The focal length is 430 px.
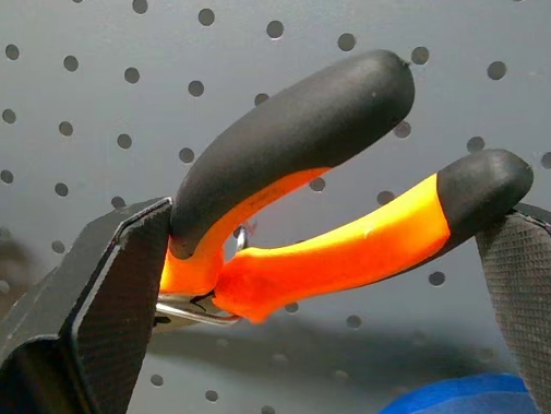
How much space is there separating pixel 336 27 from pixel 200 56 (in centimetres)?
5.1

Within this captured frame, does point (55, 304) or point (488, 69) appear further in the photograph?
point (488, 69)

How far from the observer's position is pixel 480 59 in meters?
0.14

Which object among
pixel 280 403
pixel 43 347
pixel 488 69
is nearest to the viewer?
pixel 43 347

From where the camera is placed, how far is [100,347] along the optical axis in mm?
66

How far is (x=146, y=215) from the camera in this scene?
0.09m

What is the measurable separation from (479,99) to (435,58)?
0.02m

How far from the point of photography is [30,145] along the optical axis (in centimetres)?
17.0

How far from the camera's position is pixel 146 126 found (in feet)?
0.54

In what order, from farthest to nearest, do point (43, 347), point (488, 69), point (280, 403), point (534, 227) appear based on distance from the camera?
point (280, 403) → point (488, 69) → point (534, 227) → point (43, 347)

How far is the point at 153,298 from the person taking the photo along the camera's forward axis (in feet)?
0.28

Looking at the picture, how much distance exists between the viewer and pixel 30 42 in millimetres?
162

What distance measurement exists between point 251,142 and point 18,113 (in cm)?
14.2

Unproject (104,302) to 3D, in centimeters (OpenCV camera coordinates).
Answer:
(-2.6, 1.5, 6.7)

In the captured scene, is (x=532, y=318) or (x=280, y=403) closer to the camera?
(x=532, y=318)

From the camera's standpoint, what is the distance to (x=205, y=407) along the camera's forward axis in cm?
18.6

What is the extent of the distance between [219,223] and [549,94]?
0.419 ft

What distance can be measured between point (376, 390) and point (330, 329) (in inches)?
1.23

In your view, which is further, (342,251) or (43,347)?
(342,251)

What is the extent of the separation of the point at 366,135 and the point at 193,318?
0.08 meters

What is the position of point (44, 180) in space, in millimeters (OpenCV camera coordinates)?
(-93, -11, 172)

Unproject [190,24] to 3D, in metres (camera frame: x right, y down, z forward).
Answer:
(-0.031, -0.067, 0.155)

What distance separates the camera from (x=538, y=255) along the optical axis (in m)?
0.08
